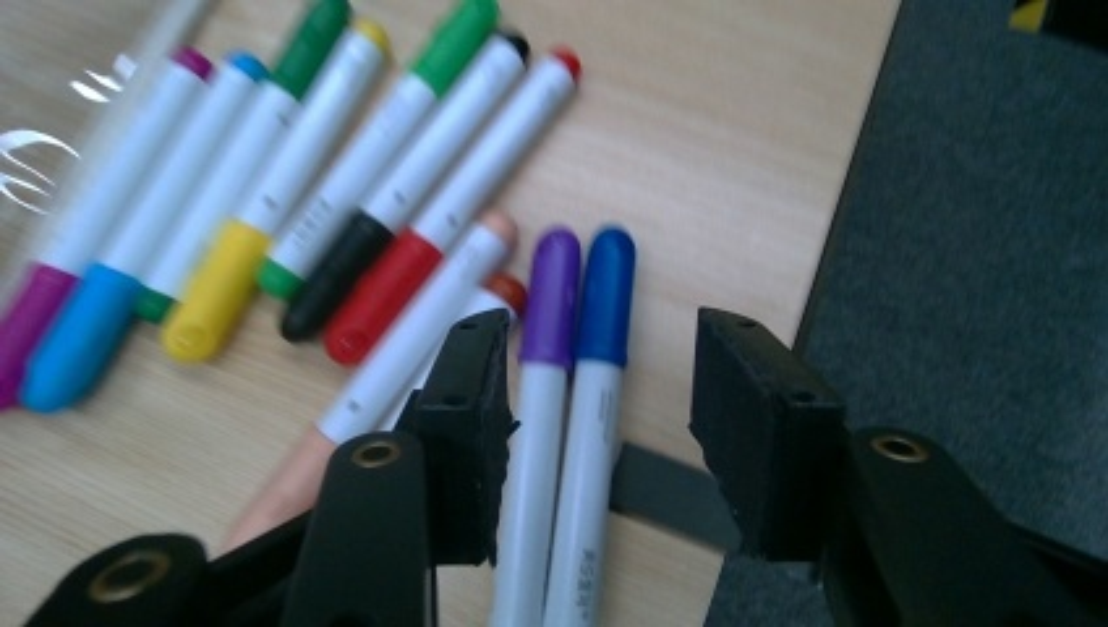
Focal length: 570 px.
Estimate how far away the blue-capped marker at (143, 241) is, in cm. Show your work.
Actual span ≈ 13.3 cm
Endpoints: (40, 409), (256, 60)
Span in pixels = √((256 - 40)² + (409 - 60)²) = 410 px
Distance from the camera = focal length × actual span / span in pixels = 570 × 13.3 / 410 = 18.5 cm
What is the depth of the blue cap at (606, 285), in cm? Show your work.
Actual span ≈ 4.5 cm
Endpoints: (600, 360), (612, 227)
Span in pixels = √((612 - 600)² + (360 - 227)²) = 134 px
Distance from the camera = focal length × actual span / span in pixels = 570 × 4.5 / 134 = 19.1 cm
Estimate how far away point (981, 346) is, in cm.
86.1
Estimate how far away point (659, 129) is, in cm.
21.3
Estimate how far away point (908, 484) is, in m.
0.062
